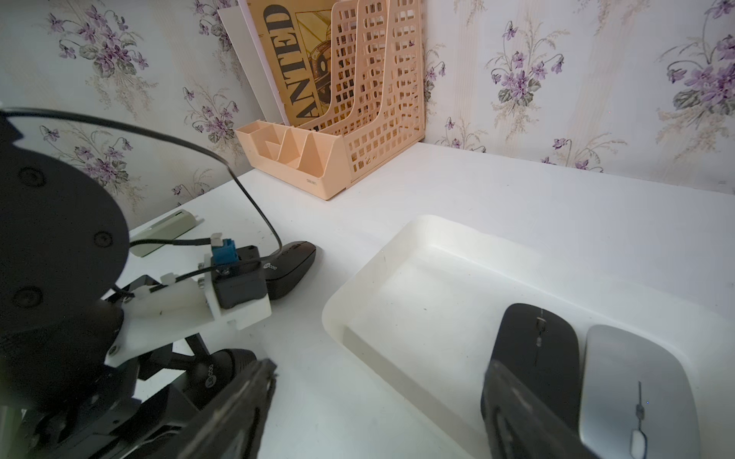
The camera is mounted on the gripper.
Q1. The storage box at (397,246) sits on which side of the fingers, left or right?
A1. Right.

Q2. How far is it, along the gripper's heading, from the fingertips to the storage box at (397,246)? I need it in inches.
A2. Roughly 8.4 inches.

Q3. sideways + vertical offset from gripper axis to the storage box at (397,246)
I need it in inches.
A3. Right by 1.3 inches, then down by 2.9 inches.

